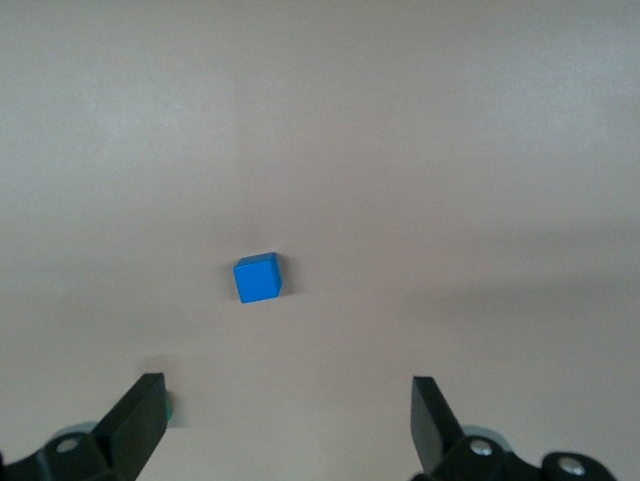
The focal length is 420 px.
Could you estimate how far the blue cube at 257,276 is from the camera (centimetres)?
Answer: 53 centimetres
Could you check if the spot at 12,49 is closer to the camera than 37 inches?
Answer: yes
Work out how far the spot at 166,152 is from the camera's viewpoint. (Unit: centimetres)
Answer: 55 centimetres
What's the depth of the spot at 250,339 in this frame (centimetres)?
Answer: 60 centimetres
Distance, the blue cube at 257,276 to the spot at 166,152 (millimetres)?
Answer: 206 millimetres
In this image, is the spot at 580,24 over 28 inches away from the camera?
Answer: no
